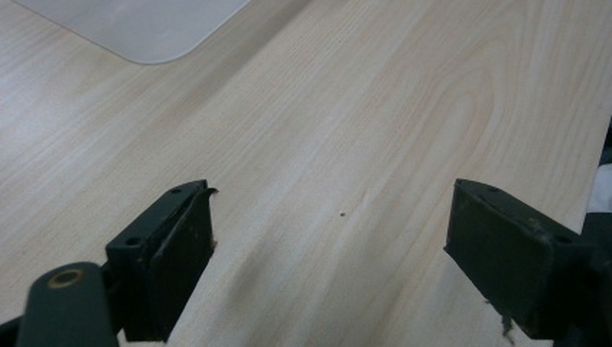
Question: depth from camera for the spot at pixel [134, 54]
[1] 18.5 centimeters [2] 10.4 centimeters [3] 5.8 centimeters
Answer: 1

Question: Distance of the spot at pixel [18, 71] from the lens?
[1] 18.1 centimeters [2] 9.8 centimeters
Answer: 1

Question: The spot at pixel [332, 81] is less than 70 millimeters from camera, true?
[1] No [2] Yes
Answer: 1

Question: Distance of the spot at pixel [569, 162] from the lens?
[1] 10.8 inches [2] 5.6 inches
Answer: 2

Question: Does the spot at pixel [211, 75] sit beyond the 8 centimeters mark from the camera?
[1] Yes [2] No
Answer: 1

